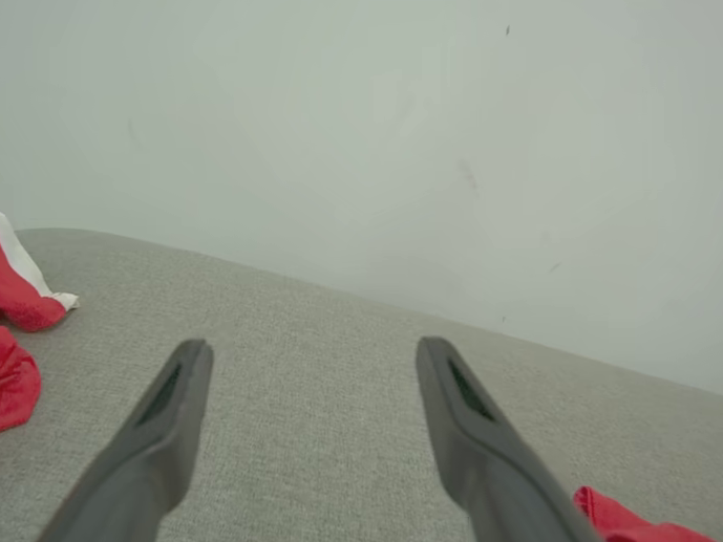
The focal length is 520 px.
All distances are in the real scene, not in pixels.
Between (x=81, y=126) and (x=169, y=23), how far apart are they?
0.174m

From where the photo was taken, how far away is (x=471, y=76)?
24.47 inches

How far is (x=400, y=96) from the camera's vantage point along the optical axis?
2.058ft

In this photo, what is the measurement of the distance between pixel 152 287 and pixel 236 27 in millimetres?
372

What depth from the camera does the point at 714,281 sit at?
0.758 m

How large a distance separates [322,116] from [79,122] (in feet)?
1.010

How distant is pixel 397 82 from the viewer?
2.032ft

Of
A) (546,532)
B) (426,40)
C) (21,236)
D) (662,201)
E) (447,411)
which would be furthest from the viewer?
(662,201)

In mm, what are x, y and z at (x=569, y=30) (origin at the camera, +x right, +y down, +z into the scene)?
(229, -268, 607)

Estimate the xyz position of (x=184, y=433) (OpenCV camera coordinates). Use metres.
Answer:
(-0.029, 0.026, 0.081)

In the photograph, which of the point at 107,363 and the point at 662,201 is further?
the point at 662,201

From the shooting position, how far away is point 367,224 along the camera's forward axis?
69.6 cm

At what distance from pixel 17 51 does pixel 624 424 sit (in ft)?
2.395

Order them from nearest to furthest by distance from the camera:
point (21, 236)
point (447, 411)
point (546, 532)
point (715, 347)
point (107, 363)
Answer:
1. point (546, 532)
2. point (447, 411)
3. point (107, 363)
4. point (21, 236)
5. point (715, 347)

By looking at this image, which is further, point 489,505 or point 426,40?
point 426,40

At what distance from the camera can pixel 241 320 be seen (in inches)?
13.58

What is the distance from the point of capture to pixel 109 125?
62.3 centimetres

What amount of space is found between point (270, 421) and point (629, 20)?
60.0cm

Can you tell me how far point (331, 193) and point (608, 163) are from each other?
13.47 inches

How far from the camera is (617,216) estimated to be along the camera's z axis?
2.325 feet

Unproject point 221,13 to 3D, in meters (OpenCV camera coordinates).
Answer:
(-0.159, -0.295, 0.577)

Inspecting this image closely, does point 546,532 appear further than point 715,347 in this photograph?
No

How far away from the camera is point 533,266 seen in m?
0.736
